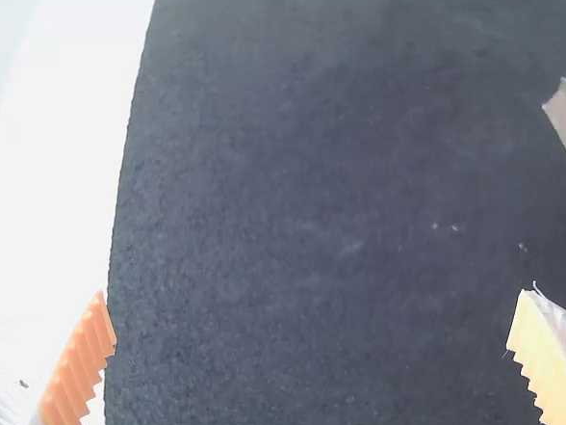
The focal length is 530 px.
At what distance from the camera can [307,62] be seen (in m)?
0.569

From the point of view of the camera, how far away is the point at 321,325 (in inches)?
15.62

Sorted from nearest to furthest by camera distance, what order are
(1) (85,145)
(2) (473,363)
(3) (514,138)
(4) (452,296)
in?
1. (2) (473,363)
2. (4) (452,296)
3. (3) (514,138)
4. (1) (85,145)

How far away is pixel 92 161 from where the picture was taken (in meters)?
0.558

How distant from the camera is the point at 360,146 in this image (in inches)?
19.20

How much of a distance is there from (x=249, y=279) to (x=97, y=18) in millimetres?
559

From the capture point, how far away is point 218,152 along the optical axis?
1.694ft

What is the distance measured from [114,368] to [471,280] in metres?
0.299

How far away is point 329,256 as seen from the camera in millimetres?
429

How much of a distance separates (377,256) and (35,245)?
356 millimetres

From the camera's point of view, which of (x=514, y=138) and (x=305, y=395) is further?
(x=514, y=138)

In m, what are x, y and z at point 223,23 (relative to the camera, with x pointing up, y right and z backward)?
(0.244, -0.079, -0.647)

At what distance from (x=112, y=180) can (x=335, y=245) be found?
25.2cm

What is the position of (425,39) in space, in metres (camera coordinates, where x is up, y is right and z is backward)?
(0.197, 0.161, -0.561)

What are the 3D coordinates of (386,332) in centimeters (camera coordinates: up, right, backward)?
(-9.0, 7.6, -38.3)

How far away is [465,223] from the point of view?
0.422 meters

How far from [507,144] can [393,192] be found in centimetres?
12.4

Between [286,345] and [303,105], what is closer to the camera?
[286,345]

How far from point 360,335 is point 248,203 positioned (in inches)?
6.27

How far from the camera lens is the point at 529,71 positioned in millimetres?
507

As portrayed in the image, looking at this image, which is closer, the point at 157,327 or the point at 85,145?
the point at 157,327

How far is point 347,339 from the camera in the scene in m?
0.386

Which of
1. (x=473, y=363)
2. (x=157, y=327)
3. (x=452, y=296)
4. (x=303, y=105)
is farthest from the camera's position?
(x=303, y=105)
